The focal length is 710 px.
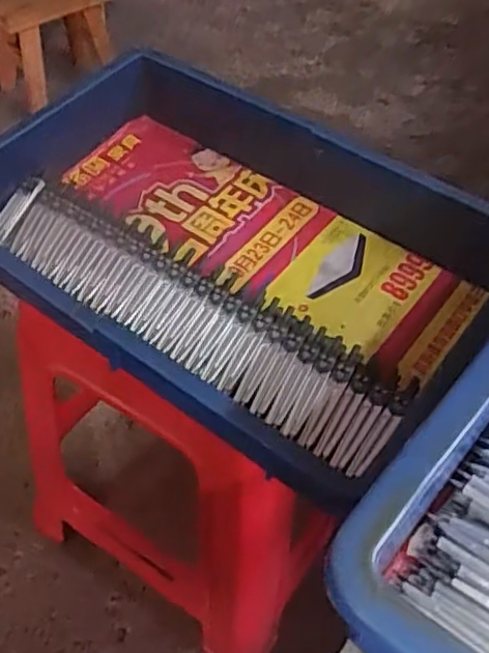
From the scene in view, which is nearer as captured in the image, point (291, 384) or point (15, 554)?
point (291, 384)

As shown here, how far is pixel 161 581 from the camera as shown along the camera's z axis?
2.628 ft

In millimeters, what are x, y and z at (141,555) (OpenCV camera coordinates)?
(-117, 259, 790)

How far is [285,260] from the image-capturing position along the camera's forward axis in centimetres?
63.6

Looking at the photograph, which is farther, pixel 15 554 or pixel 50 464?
pixel 15 554

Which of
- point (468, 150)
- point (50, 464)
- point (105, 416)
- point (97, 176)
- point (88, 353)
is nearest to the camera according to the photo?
point (88, 353)

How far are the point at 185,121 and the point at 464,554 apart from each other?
0.543 meters

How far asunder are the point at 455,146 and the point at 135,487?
0.973 meters

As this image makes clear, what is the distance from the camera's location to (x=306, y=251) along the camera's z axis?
0.641 meters

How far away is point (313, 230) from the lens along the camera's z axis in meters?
0.657

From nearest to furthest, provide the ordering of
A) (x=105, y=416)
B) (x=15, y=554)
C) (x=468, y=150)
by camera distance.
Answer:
(x=15, y=554) → (x=105, y=416) → (x=468, y=150)

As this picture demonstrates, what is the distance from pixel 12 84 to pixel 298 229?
1013 millimetres

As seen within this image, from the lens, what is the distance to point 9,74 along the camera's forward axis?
4.642 ft

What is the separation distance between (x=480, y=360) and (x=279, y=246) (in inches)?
14.93

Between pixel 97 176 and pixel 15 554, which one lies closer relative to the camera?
pixel 97 176

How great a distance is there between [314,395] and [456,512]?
0.784ft

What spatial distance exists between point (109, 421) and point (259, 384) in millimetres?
561

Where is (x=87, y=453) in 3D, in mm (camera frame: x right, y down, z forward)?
(-234, 190, 1040)

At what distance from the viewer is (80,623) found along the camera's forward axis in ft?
2.863

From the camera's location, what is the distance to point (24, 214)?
626 millimetres

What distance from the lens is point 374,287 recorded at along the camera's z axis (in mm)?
615

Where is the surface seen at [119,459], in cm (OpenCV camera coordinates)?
(-19.1, 20.4, 106.9)

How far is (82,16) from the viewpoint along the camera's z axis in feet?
4.394
